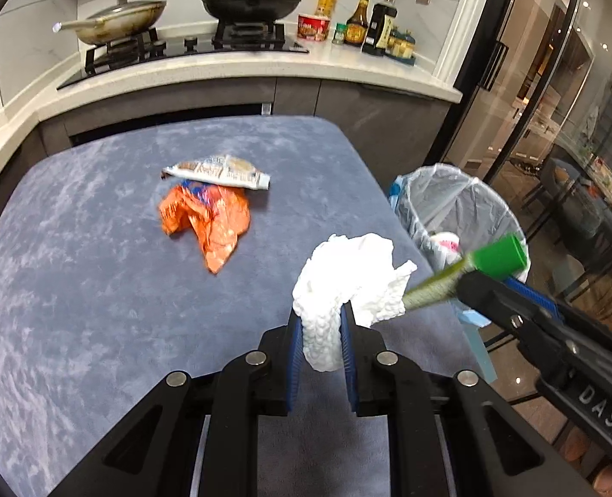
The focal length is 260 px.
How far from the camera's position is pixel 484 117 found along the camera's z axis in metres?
1.505

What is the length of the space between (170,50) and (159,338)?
29.71 inches

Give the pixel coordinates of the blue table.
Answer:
(84, 260)

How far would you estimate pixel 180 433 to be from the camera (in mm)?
51

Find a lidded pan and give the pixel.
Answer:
(119, 16)

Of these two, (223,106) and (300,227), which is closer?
(300,227)

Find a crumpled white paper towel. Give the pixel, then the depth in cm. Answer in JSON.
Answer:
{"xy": [346, 278], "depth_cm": 11.9}

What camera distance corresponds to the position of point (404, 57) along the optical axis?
2.523 ft

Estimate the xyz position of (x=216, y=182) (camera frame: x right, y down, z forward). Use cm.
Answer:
(-8.9, -6.4, 24.4)

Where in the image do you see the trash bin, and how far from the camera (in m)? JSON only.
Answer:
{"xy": [457, 200], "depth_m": 0.440}

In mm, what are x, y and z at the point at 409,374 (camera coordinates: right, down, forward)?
(30, 37, 67)

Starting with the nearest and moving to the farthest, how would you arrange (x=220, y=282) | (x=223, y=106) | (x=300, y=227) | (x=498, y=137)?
1. (x=220, y=282)
2. (x=300, y=227)
3. (x=223, y=106)
4. (x=498, y=137)

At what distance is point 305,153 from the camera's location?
1.221ft

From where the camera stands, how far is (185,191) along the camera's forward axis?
8.79 inches

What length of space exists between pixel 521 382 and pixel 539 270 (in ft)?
3.355

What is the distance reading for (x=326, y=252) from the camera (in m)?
0.130

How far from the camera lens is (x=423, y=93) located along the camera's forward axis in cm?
65.9

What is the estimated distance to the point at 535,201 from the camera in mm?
1996

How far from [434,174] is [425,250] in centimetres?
18.2

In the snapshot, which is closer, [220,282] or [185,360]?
[185,360]

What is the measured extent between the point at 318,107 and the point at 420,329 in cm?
63.2

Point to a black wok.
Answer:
(252, 1)

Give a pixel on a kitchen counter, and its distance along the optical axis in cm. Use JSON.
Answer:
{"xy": [363, 72], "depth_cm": 57.2}
